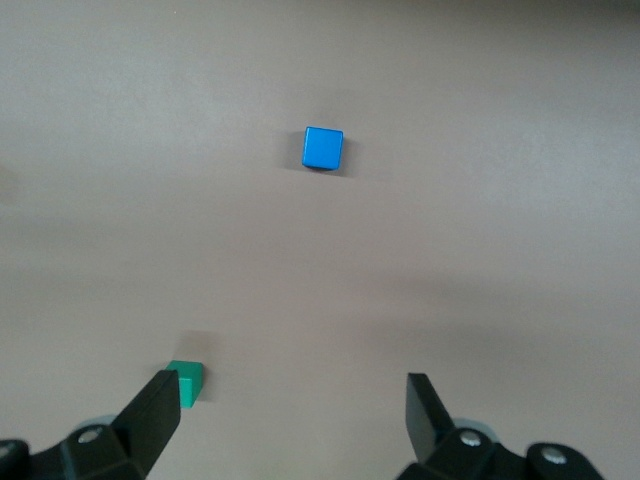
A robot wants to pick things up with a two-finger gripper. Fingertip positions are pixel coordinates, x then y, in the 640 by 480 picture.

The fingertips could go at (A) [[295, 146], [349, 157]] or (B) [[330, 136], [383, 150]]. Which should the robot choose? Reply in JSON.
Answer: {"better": "A", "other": "finger_hits_object"}

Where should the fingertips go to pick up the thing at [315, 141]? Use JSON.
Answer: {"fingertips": [[297, 146], [347, 153]]}

